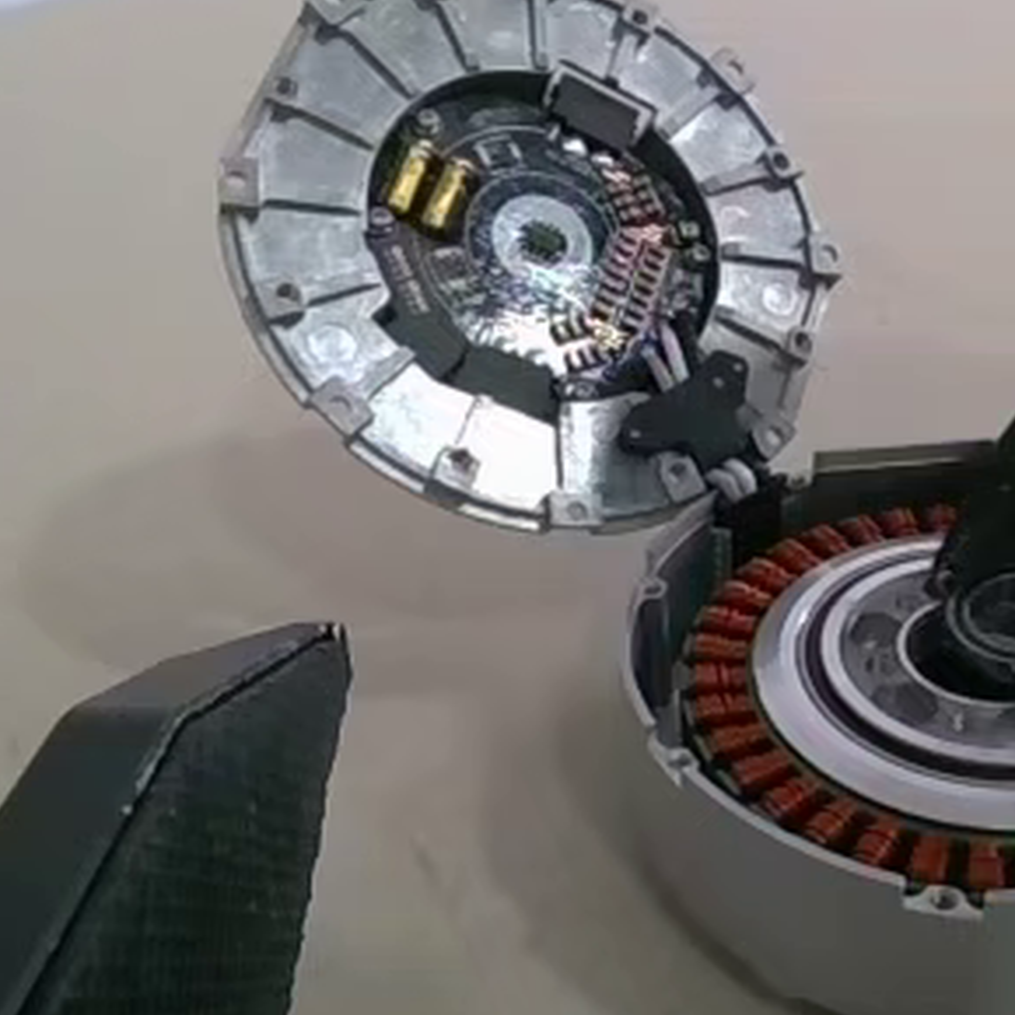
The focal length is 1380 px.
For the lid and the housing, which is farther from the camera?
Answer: The lid is farther.
